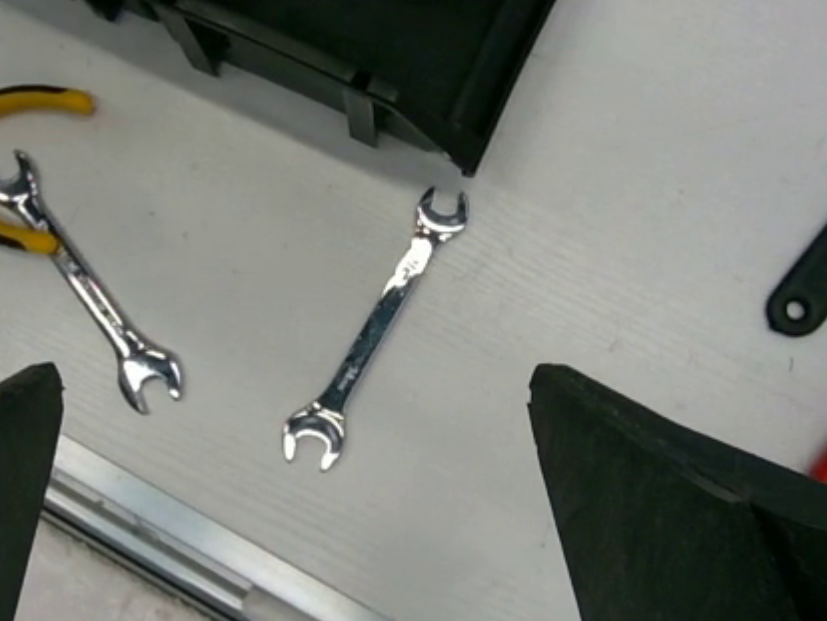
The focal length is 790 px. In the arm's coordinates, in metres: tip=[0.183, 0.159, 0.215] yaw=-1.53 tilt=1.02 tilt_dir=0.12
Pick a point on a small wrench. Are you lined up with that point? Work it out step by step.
Small wrench: at (320, 422)
Going straight down, the gripper lands at: (355, 394)
Error right in the image ~ -0.017 m
Error up in the image ~ -0.013 m
Image right, in the arm's axes = (cos(yaw), sin(yaw)) = (cos(-1.53), sin(-1.53)) = (0.041, -0.999)
Image up, in the arm's axes = (-sin(yaw), cos(yaw)) = (0.999, 0.041)
Move = error right * image right + error up * image up = -0.017 * (0.041, -0.999) + (-0.013) * (0.999, 0.041) = (-0.014, 0.016) m
Goal = tip + move = (0.183, 0.159) + (-0.014, 0.016) = (0.169, 0.175) m
Length of the move = sqrt((-0.014)**2 + 0.016**2) = 0.021 m
Lined up (within 0.02 m)? 0.021 >= 0.02, so no
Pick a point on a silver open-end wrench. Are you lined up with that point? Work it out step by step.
Silver open-end wrench: at (142, 362)
Going straight down, the gripper lands at: (355, 394)
Error right in the image ~ -0.102 m
Error up in the image ~ 0.016 m
Image right, in the arm's axes = (cos(yaw), sin(yaw)) = (cos(-1.53), sin(-1.53)) = (0.041, -0.999)
Image up, in the arm's axes = (-sin(yaw), cos(yaw)) = (0.999, 0.041)
Move = error right * image right + error up * image up = -0.102 * (0.041, -0.999) + 0.016 * (0.999, 0.041) = (0.012, 0.103) m
Goal = tip + move = (0.183, 0.159) + (0.012, 0.103) = (0.195, 0.262) m
Length of the move = sqrt(0.012**2 + 0.103**2) = 0.104 m
Lined up (within 0.02 m)? 0.104 >= 0.02, so no
